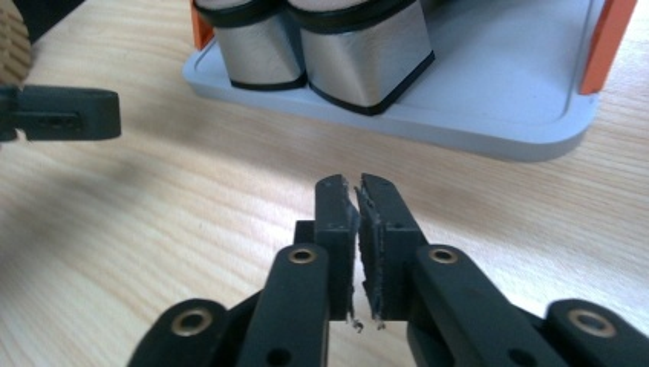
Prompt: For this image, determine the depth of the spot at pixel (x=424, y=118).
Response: I'd estimate 15.3cm.

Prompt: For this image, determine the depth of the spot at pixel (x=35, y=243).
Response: I'd estimate 20.0cm.

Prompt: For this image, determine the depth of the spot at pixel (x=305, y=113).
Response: I'd estimate 18.9cm.

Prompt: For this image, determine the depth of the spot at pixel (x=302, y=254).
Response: I'd estimate 6.8cm.

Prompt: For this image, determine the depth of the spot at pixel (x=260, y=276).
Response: I'd estimate 14.7cm.

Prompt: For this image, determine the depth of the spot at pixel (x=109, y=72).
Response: I'd estimate 28.9cm.

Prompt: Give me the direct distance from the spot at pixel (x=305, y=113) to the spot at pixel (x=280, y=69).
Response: Somewhere around 2.7cm.

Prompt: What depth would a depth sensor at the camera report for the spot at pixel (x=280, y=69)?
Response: The spot at pixel (x=280, y=69) sits about 17.9cm away.

